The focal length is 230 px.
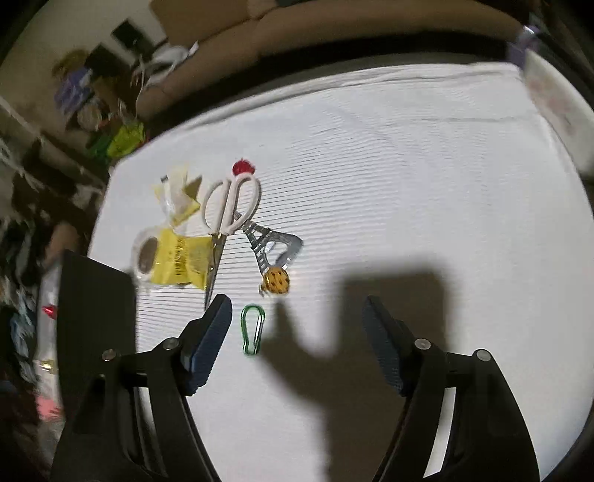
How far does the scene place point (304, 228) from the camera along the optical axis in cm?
19.7

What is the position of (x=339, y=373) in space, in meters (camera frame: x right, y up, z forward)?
(0.032, -0.099, 0.145)

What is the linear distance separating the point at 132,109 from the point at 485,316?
1335mm

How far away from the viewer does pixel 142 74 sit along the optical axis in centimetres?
70.8

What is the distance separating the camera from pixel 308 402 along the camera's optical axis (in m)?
0.14

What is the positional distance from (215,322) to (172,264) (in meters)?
0.14

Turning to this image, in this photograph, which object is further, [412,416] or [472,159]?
[472,159]

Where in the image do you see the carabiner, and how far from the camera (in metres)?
(253,329), 0.179 metres

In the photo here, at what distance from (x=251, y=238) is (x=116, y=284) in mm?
188

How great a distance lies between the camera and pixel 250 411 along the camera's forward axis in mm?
152

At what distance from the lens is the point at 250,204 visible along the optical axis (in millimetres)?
227

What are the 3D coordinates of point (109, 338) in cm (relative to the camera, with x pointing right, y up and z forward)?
(-21.5, -11.6, 18.2)

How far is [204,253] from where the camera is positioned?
218 millimetres

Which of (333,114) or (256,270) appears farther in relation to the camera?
(333,114)

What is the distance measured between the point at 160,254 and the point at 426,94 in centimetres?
35.3

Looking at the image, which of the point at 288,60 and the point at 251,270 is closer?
the point at 251,270

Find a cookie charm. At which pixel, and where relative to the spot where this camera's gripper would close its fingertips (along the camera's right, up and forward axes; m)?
(276, 281), offset (-0.016, 0.002, 0.054)

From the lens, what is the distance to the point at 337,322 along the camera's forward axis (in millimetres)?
160

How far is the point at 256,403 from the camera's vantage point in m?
0.15

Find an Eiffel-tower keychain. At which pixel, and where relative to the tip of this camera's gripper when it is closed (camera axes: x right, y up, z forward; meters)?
(268, 241), offset (-0.024, 0.034, 0.075)
